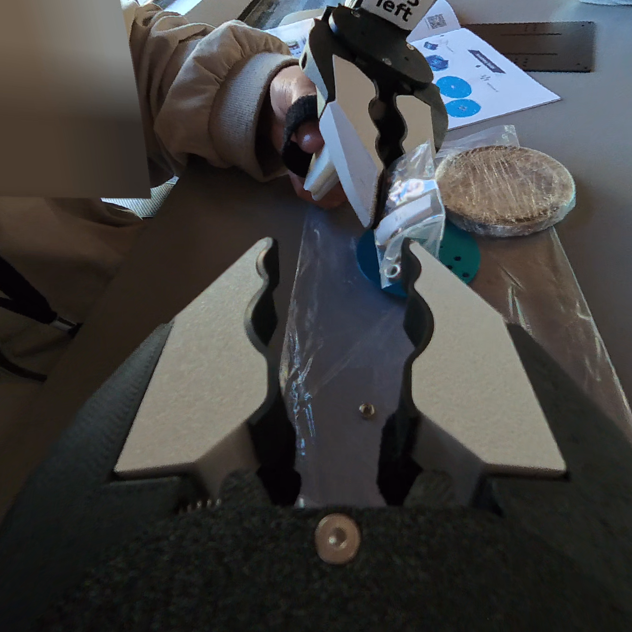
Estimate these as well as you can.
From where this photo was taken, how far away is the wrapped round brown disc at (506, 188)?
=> 24.8cm.
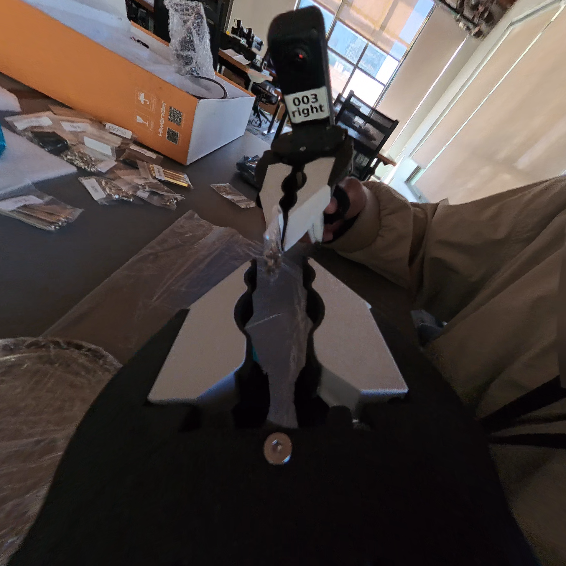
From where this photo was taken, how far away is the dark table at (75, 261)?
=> 17.8cm.
